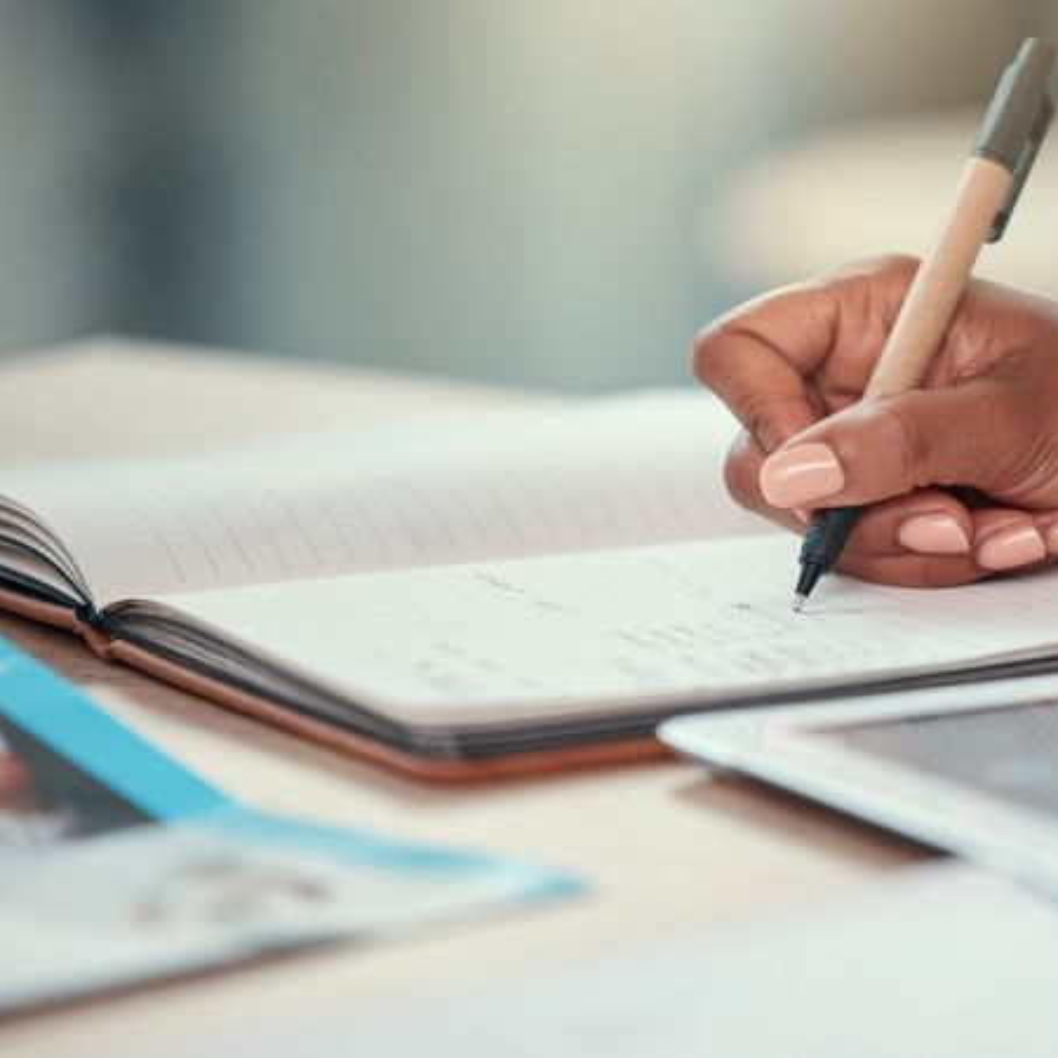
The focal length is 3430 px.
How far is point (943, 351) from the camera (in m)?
0.702
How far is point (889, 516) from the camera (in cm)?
66.4
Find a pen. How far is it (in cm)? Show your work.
Pixel: (951, 264)
Opposite edges: (791, 607), (1049, 48)
Size in pixels = sqrt((1049 - 791)**2 + (607 - 48)**2) = 616 px
Actual size ~ 12.5 cm
Depth = focal length * actual size / size in pixels = 3430 * 12.5 / 616 = 69.6 cm
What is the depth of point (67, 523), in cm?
66.5
